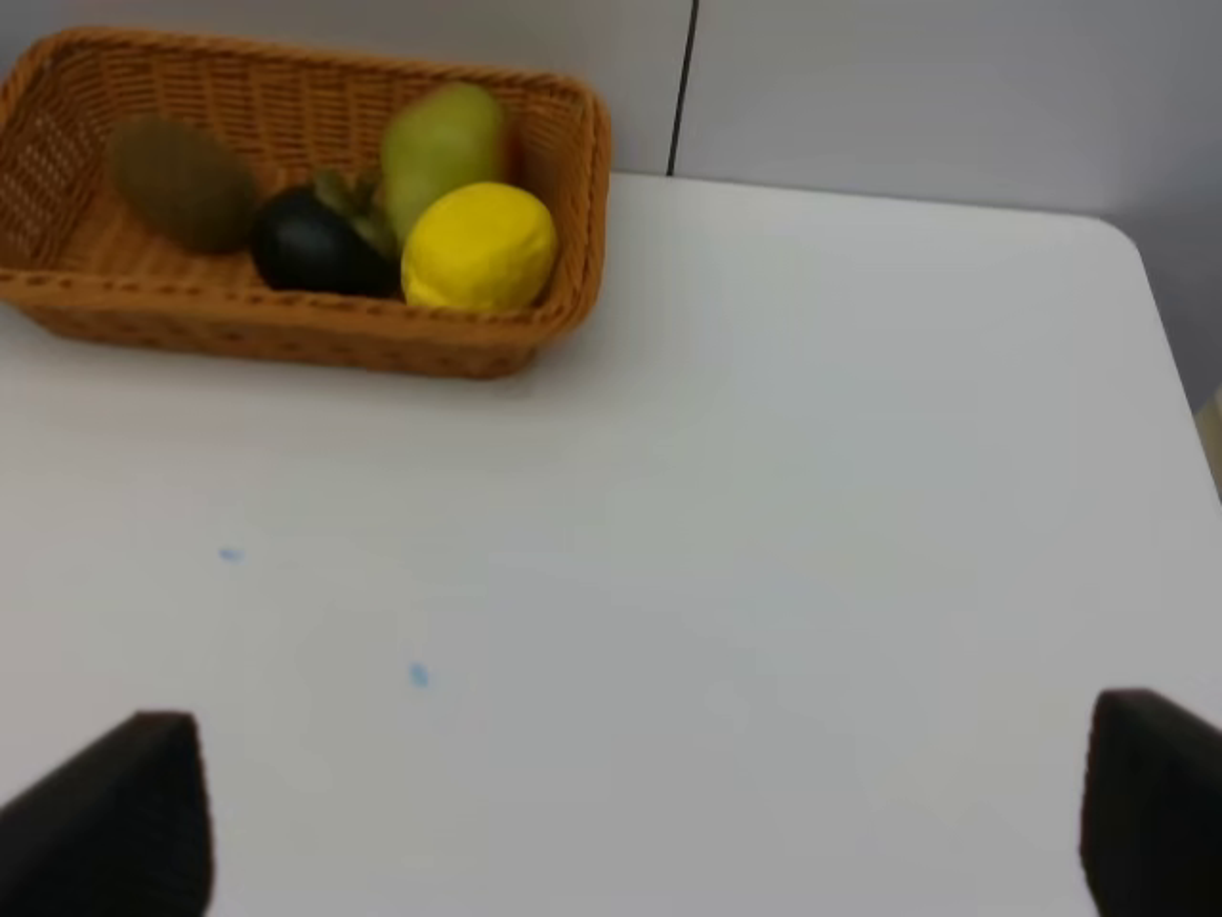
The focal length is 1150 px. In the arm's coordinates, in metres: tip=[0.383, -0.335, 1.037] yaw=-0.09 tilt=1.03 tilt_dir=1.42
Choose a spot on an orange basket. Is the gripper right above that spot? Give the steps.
Orange basket: at (306, 325)
Spot straight below the gripper: below the image
Offset right in the image ~ -0.106 m
Offset up in the image ~ 0.297 m
Image right, in the arm's axes = (cos(yaw), sin(yaw)) = (cos(-0.09), sin(-0.09)) = (0.996, -0.090)
Image up, in the arm's axes = (-sin(yaw), cos(yaw)) = (0.090, 0.996)
Move = offset right * image right + offset up * image up = -0.106 * (0.996, -0.090) + 0.297 * (0.090, 0.996) = (-0.079, 0.305) m
New position = tip + move = (0.383, -0.335) + (-0.079, 0.305) = (0.304, -0.030) m
Distance to move = sqrt((-0.079)**2 + 0.305**2) = 0.315 m
Lined up (within 0.02 m)? 0.315 >= 0.02, so no
